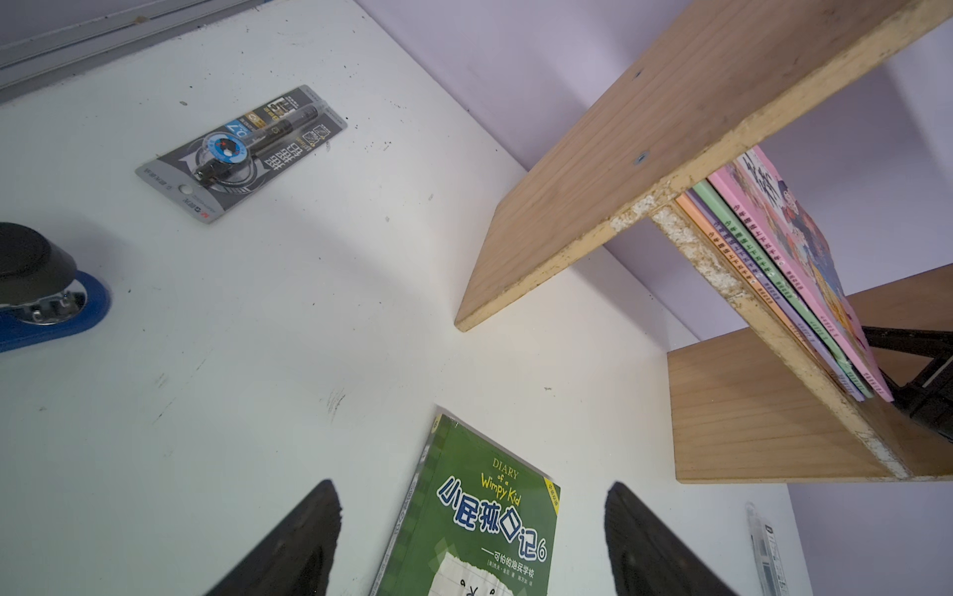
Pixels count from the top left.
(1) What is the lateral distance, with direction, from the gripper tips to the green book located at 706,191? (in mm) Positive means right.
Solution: 129
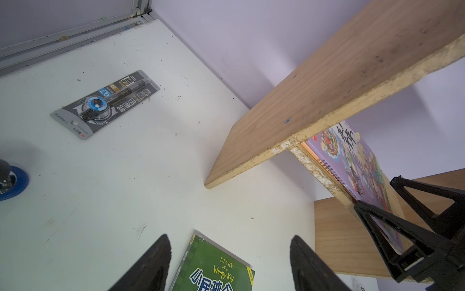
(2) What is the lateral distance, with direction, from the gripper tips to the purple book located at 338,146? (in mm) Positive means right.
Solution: 162
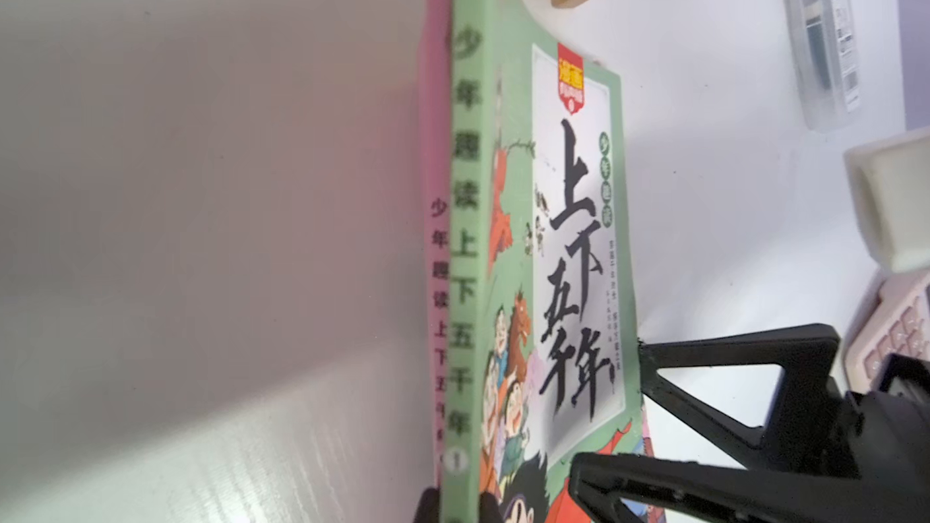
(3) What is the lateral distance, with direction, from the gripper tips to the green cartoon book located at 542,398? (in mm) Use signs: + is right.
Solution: 30
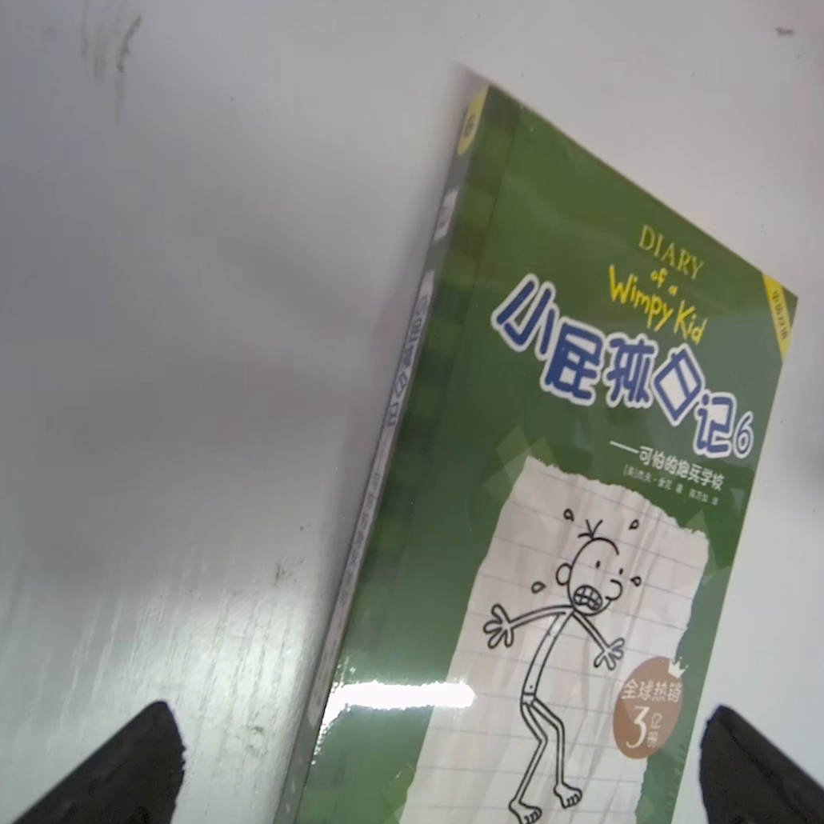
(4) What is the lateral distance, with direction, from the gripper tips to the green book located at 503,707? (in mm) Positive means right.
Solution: 19
